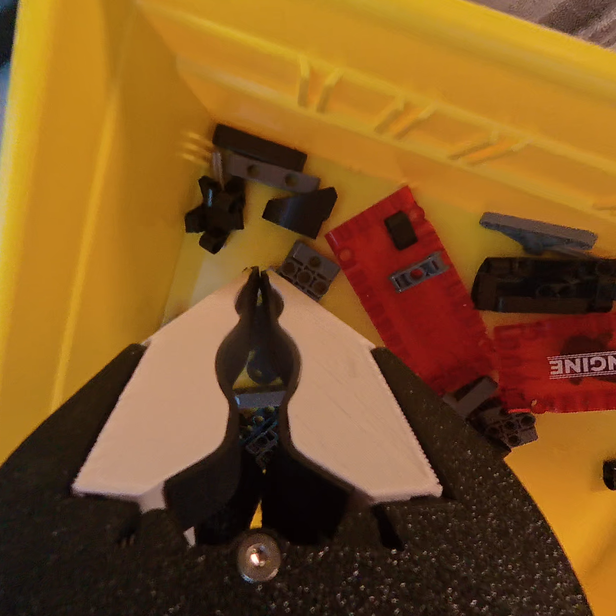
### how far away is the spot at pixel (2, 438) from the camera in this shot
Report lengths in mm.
92 millimetres

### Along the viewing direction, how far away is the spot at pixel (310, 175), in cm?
15.5 centimetres

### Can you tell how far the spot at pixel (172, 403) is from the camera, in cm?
7.7 centimetres

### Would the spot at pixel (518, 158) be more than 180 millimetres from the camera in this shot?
no

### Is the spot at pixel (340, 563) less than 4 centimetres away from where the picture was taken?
no

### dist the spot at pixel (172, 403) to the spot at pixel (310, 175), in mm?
110 millimetres

